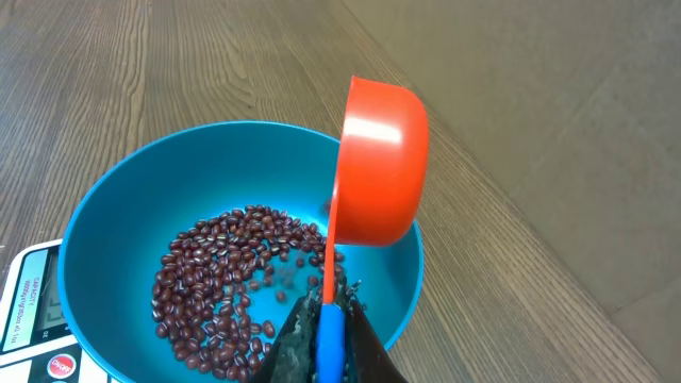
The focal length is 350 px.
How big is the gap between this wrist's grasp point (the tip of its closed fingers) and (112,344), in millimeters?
106

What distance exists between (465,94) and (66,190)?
43.5cm

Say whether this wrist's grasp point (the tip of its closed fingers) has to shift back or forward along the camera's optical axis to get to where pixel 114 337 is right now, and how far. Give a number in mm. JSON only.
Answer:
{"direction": "forward", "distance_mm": 53}

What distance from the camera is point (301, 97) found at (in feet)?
1.48

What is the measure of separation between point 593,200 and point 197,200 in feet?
1.08

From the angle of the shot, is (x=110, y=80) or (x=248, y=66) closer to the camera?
(x=110, y=80)

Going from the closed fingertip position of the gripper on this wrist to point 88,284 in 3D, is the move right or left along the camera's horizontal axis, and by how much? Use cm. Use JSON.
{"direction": "left", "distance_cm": 10.9}

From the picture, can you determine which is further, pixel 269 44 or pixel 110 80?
pixel 269 44

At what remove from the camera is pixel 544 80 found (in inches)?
13.24

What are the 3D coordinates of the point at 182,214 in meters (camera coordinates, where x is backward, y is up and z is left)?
(-0.222, -0.016, 0.100)

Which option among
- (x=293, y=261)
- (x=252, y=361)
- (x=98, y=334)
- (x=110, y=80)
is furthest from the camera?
(x=110, y=80)

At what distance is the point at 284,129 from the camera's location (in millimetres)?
228

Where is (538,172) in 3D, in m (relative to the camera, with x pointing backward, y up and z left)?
(-0.353, 0.017, -0.207)

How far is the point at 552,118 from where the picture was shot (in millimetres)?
332

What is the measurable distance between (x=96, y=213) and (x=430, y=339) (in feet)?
0.75

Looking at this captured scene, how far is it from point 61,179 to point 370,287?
275 millimetres

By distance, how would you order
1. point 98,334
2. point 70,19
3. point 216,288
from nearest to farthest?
point 98,334, point 216,288, point 70,19

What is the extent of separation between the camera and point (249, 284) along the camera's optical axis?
0.21m

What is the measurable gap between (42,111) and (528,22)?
1.629 feet

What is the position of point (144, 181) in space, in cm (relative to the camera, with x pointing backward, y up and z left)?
(-19.4, 0.5, 10.9)

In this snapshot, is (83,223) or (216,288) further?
(216,288)

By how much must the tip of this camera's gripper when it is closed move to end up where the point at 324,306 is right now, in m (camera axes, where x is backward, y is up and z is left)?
(0.015, 0.008, 0.003)

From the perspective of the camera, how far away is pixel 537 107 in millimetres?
345

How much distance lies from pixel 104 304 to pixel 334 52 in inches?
20.00

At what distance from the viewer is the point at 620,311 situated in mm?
292

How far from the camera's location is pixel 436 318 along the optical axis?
0.27 meters

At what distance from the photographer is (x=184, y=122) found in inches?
14.62
